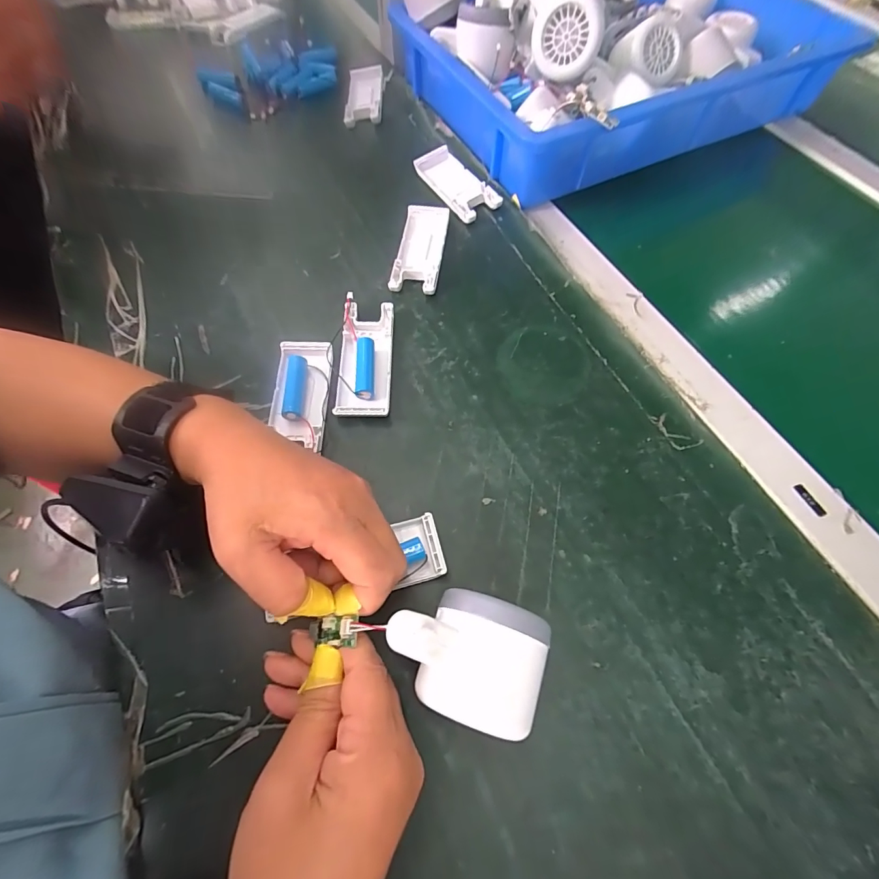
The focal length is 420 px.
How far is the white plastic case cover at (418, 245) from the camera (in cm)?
38.9
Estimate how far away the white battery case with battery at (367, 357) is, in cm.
32.9
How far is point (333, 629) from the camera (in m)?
0.215
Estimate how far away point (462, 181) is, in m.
0.412
